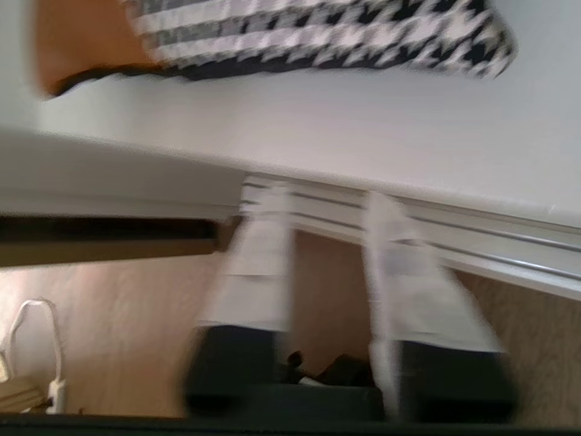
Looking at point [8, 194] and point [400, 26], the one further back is point [8, 194].
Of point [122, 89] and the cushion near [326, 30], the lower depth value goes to the cushion near [326, 30].
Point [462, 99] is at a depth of 23.2cm.
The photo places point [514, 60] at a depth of 21.8cm.
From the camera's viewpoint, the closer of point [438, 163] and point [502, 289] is point [438, 163].
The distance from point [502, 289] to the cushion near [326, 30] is 67.7cm.
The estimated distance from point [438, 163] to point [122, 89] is 33.3cm.
